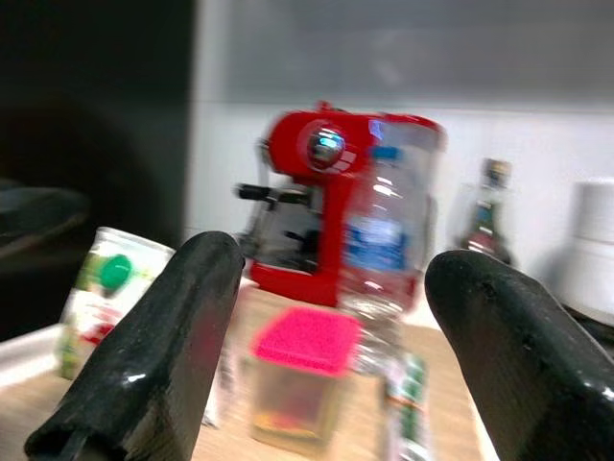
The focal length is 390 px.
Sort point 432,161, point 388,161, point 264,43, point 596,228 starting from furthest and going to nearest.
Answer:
point 264,43
point 432,161
point 596,228
point 388,161

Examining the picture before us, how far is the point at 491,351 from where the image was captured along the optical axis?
0.072 metres

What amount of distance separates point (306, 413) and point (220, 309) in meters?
0.193

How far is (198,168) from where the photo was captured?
0.875m

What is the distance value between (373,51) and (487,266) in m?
0.817

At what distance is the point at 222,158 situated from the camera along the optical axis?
0.860 metres

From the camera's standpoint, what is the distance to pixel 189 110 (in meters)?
0.832

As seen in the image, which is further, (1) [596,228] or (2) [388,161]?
(1) [596,228]

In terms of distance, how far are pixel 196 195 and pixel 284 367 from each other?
69.5 cm

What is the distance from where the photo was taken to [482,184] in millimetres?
619

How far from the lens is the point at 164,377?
0.184 ft

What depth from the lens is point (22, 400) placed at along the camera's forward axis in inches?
10.79

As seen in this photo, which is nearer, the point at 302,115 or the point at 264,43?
the point at 302,115

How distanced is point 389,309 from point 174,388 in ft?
1.050

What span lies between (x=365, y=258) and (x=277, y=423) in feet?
0.513

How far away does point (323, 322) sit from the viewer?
0.986ft

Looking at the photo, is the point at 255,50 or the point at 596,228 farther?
the point at 255,50

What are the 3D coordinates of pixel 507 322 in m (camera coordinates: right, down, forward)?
(0.035, 0.016, 0.066)

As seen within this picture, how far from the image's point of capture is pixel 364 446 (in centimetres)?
25.6

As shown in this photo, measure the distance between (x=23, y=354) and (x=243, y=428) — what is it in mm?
215

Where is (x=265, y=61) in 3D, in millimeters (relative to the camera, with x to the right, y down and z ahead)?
(-88, -353, 836)

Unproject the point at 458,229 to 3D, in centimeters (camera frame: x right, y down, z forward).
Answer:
(27.1, 0.5, 69.3)

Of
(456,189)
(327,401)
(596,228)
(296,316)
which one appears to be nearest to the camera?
(327,401)
